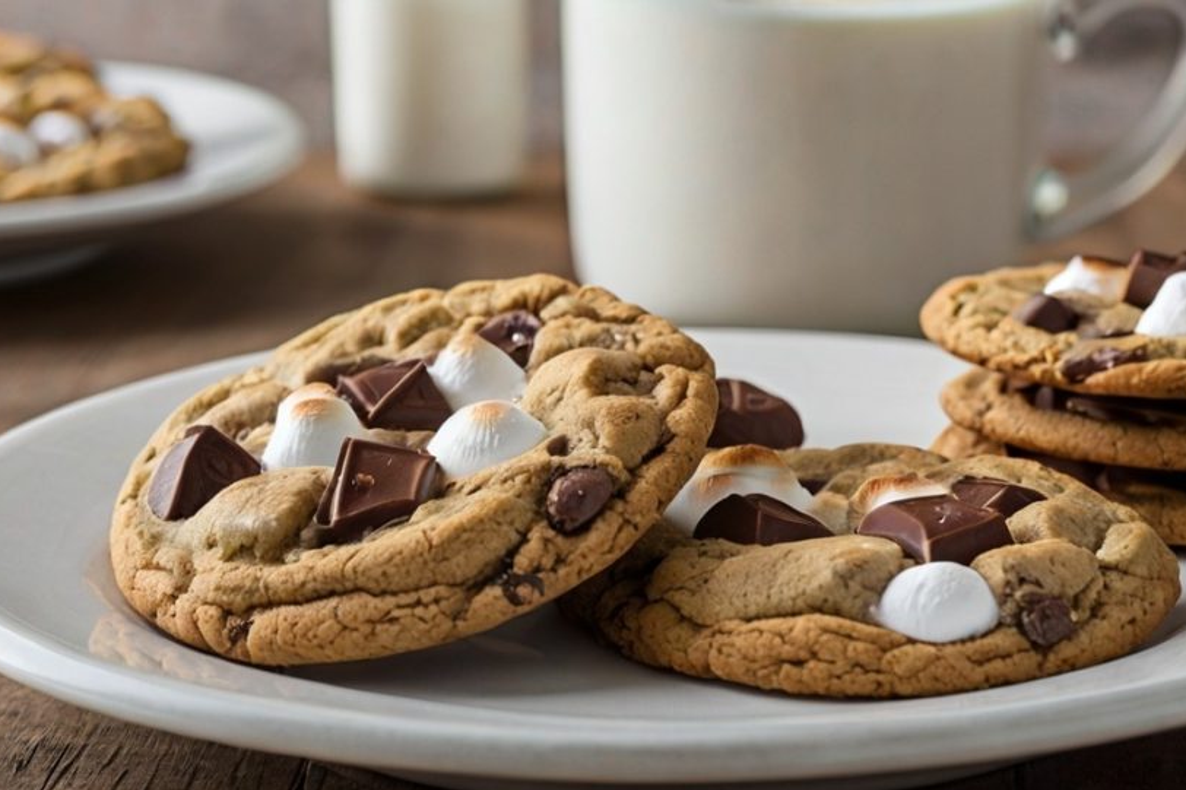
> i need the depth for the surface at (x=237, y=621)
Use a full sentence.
The range from the camera to the surface at (x=237, y=621) is 43 cm.
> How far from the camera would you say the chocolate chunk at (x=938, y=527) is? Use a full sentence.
Along the camera's viewing axis, the chocolate chunk at (x=938, y=527) is 43 cm out.
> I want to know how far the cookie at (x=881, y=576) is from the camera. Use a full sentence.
The range from the camera to the cookie at (x=881, y=576) is 43 cm.
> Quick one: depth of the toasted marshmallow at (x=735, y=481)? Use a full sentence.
The distance between the camera and the toasted marshmallow at (x=735, y=481) comes out to 46 cm.
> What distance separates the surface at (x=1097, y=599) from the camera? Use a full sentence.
Looking through the camera, the surface at (x=1097, y=599) is about 43 cm away.
